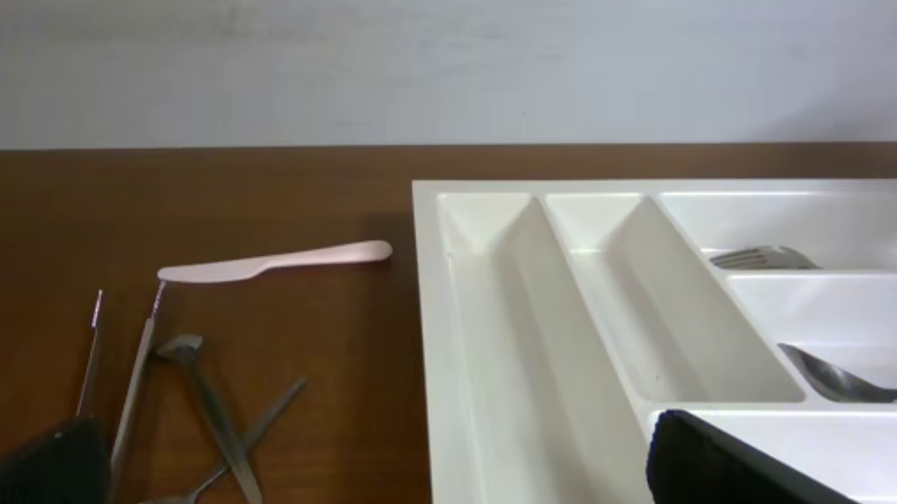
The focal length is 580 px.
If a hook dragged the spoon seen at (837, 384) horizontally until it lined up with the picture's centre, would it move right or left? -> left
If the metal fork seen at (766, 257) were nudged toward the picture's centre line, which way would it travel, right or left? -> left
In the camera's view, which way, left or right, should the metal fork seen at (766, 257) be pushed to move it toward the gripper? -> left
